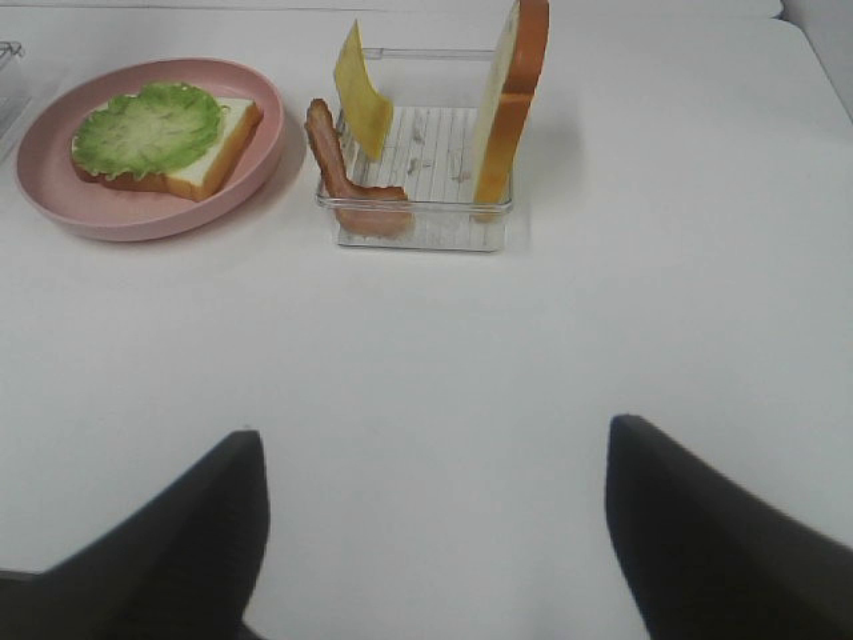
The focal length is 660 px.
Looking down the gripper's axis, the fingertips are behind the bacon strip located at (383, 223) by 34.9 centimetres.
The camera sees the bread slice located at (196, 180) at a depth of 49.4 centimetres.
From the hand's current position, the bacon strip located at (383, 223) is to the left.
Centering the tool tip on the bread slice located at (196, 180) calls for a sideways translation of 16.2 centimetres to the left.
